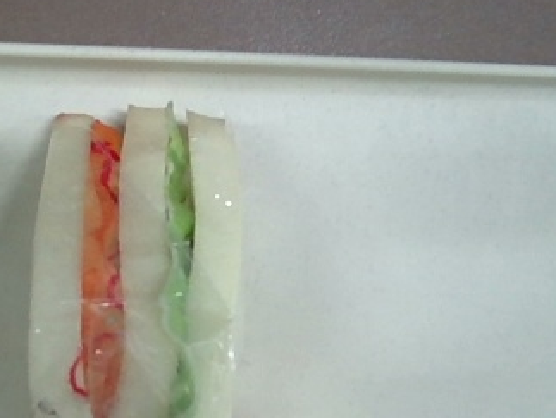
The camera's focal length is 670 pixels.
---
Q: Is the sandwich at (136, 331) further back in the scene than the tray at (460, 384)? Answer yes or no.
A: No
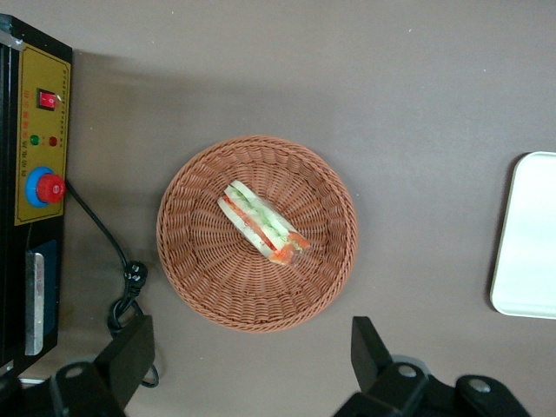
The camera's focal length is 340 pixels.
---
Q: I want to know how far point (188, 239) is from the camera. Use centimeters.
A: About 53.3 cm
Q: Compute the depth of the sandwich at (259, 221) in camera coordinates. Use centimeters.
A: About 45.4 cm
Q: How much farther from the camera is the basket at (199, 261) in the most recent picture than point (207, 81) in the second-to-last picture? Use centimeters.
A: 33.4 cm
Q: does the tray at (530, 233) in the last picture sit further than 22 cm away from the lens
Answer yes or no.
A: Yes
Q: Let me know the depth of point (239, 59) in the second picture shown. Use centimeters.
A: About 51.3 cm
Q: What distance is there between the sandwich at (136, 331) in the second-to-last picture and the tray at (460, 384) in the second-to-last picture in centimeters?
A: About 15.0 cm
